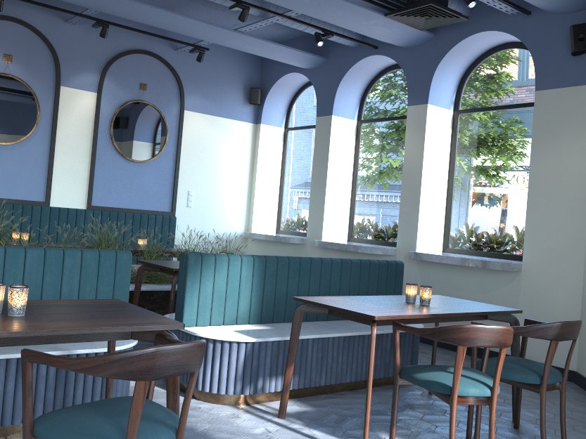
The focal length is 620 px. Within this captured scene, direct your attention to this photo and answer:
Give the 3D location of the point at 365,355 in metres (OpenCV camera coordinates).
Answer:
(0.54, 1.01, 4.71)

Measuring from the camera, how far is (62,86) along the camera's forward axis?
25.4 ft

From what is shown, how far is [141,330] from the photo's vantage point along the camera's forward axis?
8.18ft

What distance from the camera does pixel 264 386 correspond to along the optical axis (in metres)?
4.12

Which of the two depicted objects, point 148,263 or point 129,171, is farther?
point 129,171

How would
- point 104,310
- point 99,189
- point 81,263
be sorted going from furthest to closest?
point 99,189
point 81,263
point 104,310

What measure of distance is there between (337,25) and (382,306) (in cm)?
427

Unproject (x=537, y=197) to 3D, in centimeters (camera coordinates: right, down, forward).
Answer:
(233, -22, 606)

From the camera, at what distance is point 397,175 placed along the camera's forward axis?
8.06m

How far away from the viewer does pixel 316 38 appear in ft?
23.5

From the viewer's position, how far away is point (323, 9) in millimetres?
6287

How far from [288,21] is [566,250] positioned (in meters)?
3.94

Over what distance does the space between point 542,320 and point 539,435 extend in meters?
2.10

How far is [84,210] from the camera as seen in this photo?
26.2 feet

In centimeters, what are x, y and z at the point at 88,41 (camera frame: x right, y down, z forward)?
(-265, -230, 793)

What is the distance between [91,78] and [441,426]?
618 cm

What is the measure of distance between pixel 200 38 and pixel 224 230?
9.85 feet

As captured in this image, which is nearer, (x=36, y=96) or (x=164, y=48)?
(x=36, y=96)

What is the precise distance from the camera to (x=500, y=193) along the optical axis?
6.92 metres

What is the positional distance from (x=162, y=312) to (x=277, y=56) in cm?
392

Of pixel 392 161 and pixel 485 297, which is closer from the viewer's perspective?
pixel 485 297

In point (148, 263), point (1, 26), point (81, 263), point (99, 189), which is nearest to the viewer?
point (81, 263)

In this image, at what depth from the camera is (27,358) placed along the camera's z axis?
2.09 metres
